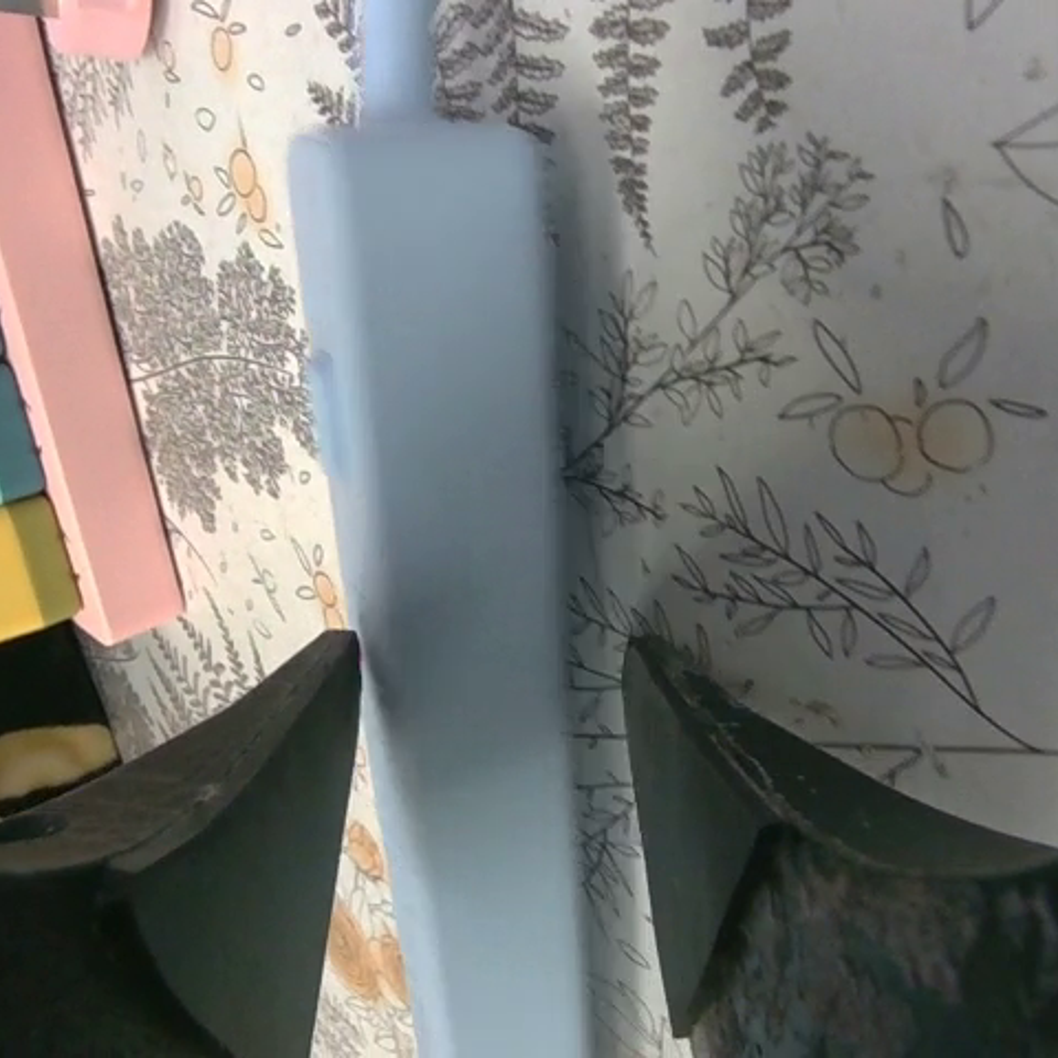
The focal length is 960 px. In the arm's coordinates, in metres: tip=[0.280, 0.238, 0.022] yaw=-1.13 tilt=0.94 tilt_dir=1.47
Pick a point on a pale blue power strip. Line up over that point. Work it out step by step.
Pale blue power strip: at (415, 188)
Spot straight below the gripper: (493, 657)
Error right in the picture ≈ -0.003 m
Error up in the picture ≈ 0.070 m
Picture right, in the arm's axes = (cos(yaw), sin(yaw)) = (cos(-1.13), sin(-1.13)) = (0.427, -0.904)
Picture up, in the arm's axes = (-sin(yaw), cos(yaw)) = (0.904, 0.427)
Move = error right × picture right + error up × picture up = -0.003 × (0.427, -0.904) + 0.070 × (0.904, 0.427) = (0.062, 0.033) m
Goal = tip + move = (0.280, 0.238) + (0.062, 0.033) = (0.342, 0.271) m
Distance to move = √(0.062² + 0.033²) = 0.070 m
Lined up before the move (within 0.02 m)? 0.070 ≥ 0.02, so no
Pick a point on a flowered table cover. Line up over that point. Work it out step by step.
Flowered table cover: at (992, 252)
Spot straight below the gripper: (493, 657)
Error right in the picture ≈ 0.055 m
Error up in the picture ≈ 0.066 m
Picture right, in the arm's axes = (cos(yaw), sin(yaw)) = (cos(-1.13), sin(-1.13)) = (0.427, -0.904)
Picture up, in the arm's axes = (-sin(yaw), cos(yaw)) = (0.904, 0.427)
Move = error right × picture right + error up × picture up = 0.055 × (0.427, -0.904) + 0.066 × (0.904, 0.427) = (0.083, -0.022) m
Goal = tip + move = (0.280, 0.238) + (0.083, -0.022) = (0.363, 0.216) m
Distance to move = √(0.083² + (-0.022)²) = 0.086 m
Lined up before the move (within 0.02 m)? 0.086 ≥ 0.02, so no
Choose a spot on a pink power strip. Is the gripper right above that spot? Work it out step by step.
Pink power strip: at (38, 230)
Spot straight below the gripper: (493, 657)
Error right in the picture ≈ -0.198 m
Error up in the picture ≈ 0.046 m
Picture right, in the arm's axes = (cos(yaw), sin(yaw)) = (cos(-1.13), sin(-1.13)) = (0.427, -0.904)
Picture up, in the arm's axes = (-sin(yaw), cos(yaw)) = (0.904, 0.427)
Move = error right × picture right + error up × picture up = -0.198 × (0.427, -0.904) + 0.046 × (0.904, 0.427) = (-0.043, 0.199) m
Goal = tip + move = (0.280, 0.238) + (-0.043, 0.199) = (0.237, 0.437) m
Distance to move = √((-0.043)² + 0.199²) = 0.204 m
Lined up (within 0.02 m)? 0.204 ≥ 0.02, so no
